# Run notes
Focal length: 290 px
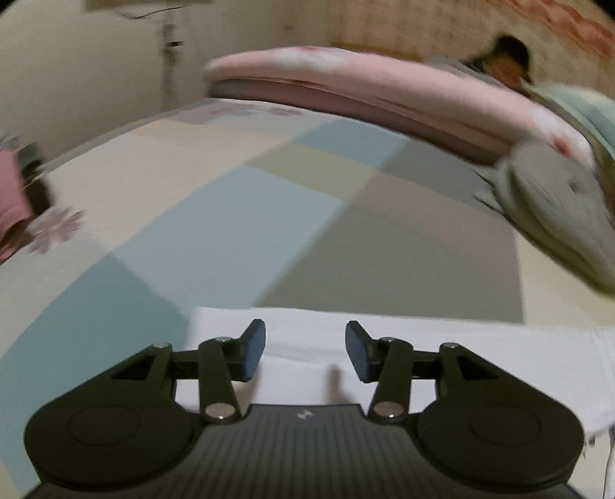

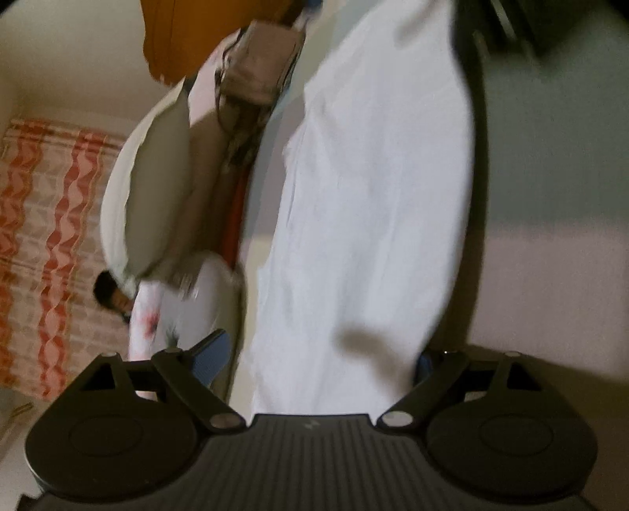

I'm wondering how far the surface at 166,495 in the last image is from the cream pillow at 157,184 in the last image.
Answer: roughly 0.542 m
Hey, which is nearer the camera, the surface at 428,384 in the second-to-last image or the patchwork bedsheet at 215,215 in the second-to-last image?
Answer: the surface at 428,384 in the second-to-last image
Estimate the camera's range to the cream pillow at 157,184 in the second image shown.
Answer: roughly 0.470 m
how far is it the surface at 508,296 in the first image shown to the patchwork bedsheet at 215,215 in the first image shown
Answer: roughly 0.324 m
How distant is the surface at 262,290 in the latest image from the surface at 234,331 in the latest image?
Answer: roughly 0.111 m
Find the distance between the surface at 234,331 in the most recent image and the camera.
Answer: roughly 0.404 m
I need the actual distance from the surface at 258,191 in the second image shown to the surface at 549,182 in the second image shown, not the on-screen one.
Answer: roughly 0.437 m
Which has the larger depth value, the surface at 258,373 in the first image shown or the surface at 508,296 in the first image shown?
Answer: the surface at 508,296 in the first image shown
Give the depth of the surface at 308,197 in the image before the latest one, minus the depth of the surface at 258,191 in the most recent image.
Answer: -0.134 m
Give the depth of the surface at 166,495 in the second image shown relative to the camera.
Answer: roughly 0.035 m
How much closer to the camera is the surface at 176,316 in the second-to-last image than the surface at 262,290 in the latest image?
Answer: 0.132 m
